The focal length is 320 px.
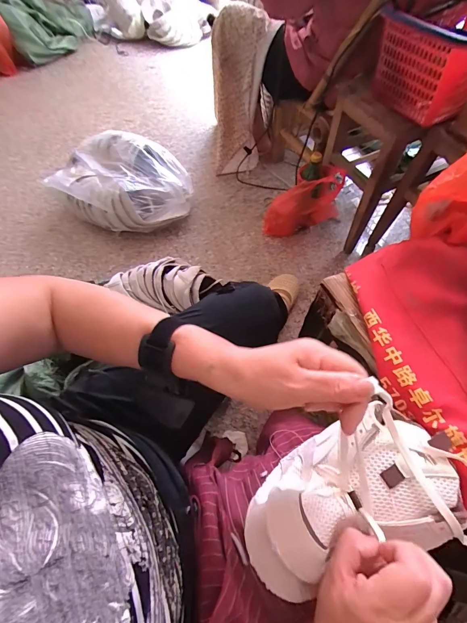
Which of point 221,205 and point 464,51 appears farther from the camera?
point 221,205

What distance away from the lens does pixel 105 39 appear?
1.441m

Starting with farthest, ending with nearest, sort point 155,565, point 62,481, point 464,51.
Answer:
point 464,51, point 155,565, point 62,481

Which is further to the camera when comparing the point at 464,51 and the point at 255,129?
the point at 255,129

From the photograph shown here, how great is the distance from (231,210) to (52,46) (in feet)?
3.626

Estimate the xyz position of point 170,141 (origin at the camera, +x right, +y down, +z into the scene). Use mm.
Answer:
(-262, -709, 1330)

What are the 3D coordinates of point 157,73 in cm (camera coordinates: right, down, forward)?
(-34.7, -109.2, 146.5)

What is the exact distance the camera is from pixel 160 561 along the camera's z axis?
0.287 m

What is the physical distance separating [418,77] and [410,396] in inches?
25.42

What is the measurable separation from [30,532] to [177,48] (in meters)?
2.140

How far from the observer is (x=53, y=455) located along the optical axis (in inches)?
9.27

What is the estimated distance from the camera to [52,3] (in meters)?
1.298

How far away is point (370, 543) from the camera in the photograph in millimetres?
281

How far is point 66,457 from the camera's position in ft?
0.805

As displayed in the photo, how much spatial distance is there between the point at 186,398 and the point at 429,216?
0.444m

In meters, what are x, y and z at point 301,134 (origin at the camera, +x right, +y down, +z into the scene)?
(0.245, -0.642, 1.155)

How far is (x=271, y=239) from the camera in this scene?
110.1 cm

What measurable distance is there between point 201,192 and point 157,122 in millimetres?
456

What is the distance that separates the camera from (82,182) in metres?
1.009

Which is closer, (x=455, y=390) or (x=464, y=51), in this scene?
(x=455, y=390)

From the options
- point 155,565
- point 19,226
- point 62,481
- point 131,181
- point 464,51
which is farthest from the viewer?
point 19,226

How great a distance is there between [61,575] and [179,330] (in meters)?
0.189

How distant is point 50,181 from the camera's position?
1015 mm
